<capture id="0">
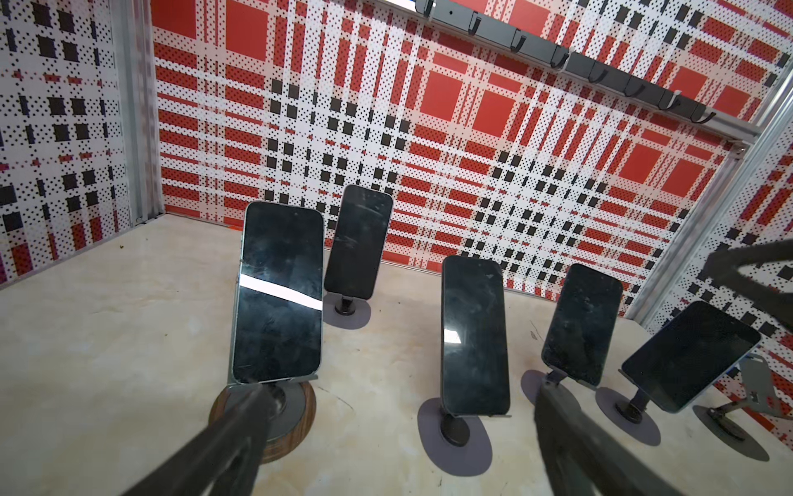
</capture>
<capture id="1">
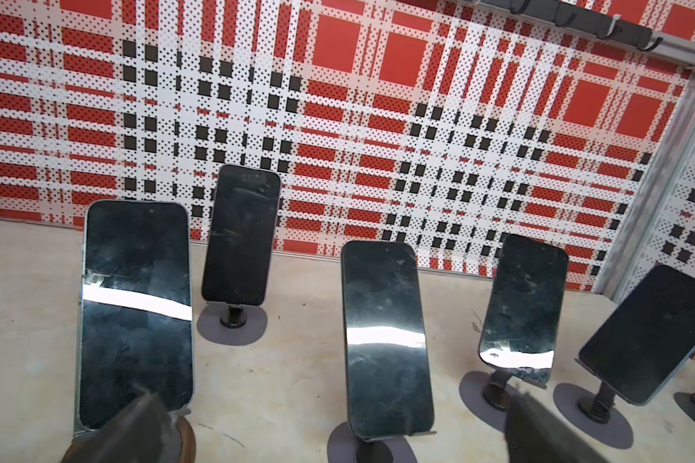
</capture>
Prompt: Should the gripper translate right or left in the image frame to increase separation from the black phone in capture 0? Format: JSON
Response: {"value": "left"}

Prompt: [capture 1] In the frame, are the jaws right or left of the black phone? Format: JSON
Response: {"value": "right"}

